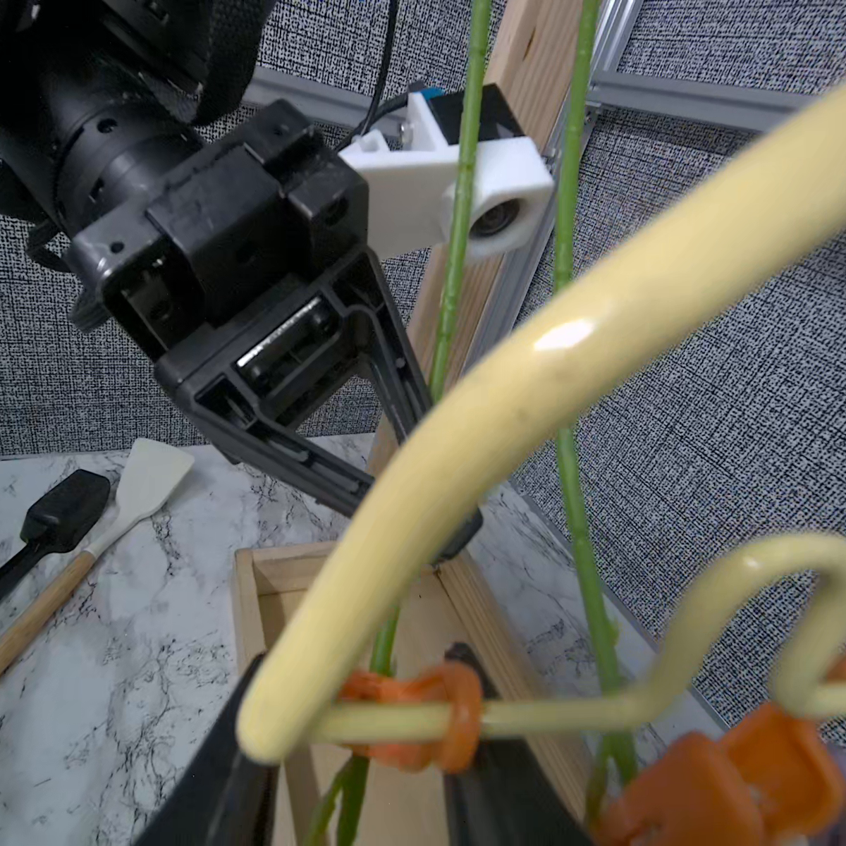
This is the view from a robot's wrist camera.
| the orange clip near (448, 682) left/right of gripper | right |
